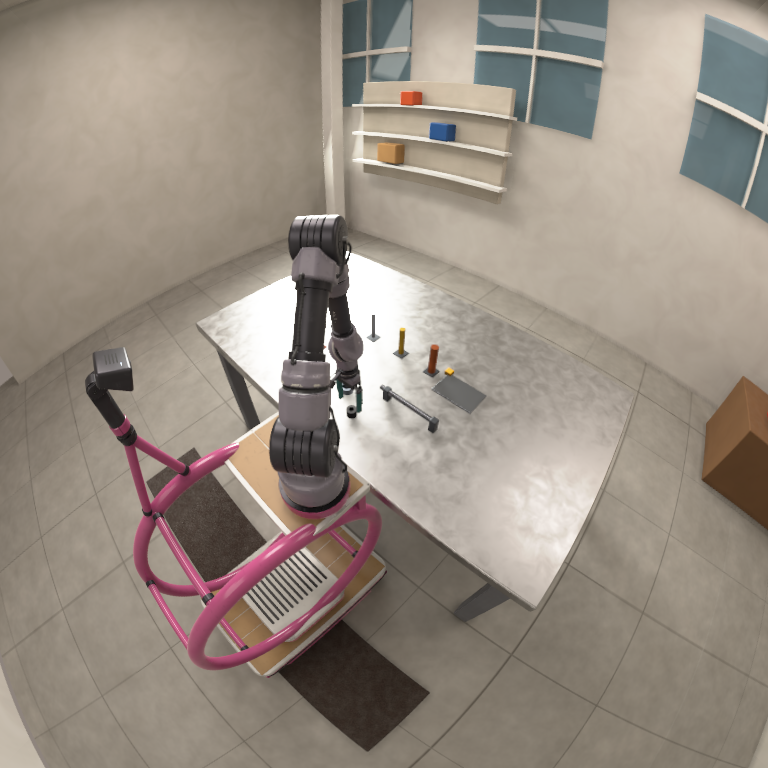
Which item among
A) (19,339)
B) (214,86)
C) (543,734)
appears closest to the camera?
(543,734)

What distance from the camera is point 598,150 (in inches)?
83.62

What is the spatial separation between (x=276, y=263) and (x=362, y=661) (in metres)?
4.017

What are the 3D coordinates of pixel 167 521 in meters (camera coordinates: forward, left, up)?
(1.693, 1.275, -0.810)

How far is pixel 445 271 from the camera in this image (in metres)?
3.835

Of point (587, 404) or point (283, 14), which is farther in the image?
point (283, 14)

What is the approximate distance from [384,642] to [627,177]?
3647 mm

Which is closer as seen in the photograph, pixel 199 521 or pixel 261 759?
pixel 261 759

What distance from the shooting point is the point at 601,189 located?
231.6 cm

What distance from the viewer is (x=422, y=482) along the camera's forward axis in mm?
1052

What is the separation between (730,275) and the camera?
180.6cm

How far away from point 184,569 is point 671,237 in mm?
3634

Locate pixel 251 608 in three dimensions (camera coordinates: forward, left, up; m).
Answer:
(1.205, 0.560, -0.948)

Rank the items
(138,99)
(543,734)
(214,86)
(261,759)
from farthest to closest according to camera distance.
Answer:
1. (214,86)
2. (138,99)
3. (543,734)
4. (261,759)

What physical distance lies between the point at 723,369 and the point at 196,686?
4508 millimetres

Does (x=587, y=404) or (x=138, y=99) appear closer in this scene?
(x=587, y=404)

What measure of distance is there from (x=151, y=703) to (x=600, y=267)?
4.515 metres

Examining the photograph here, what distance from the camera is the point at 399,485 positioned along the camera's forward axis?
3.423 ft

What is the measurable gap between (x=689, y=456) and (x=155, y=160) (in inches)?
224.60

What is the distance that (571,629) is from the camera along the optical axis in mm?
1320

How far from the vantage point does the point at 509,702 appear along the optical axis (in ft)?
3.573

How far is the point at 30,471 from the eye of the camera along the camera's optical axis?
1763mm

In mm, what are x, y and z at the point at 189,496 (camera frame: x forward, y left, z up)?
(1826, 1172, -678)
